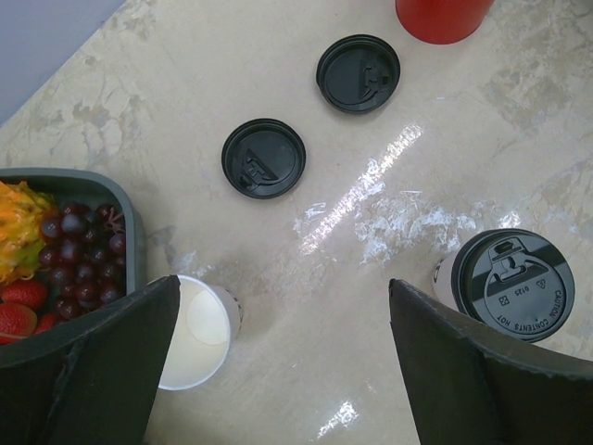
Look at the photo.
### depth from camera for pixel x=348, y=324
Around 385 millimetres.

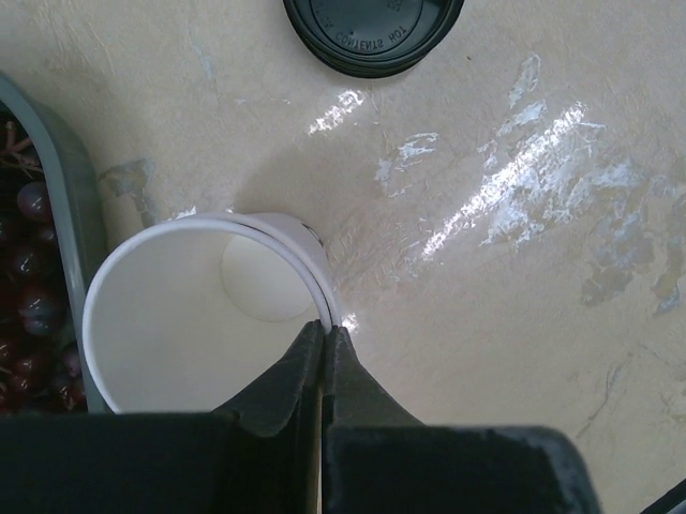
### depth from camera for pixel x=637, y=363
Around 304 millimetres.

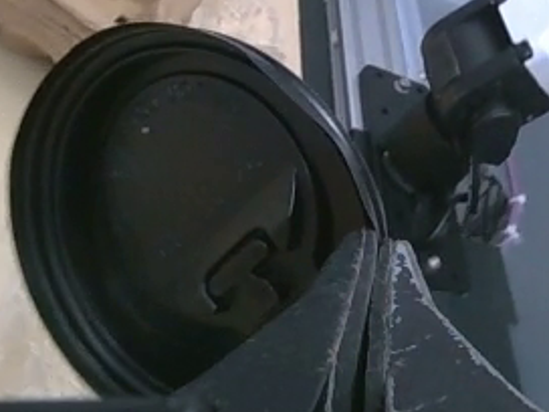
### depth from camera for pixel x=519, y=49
Around 465 millimetres.

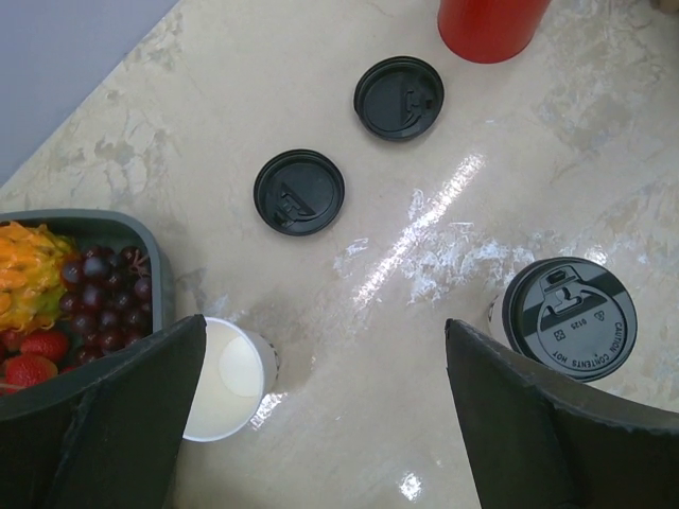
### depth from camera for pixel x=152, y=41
Around 481 millimetres.

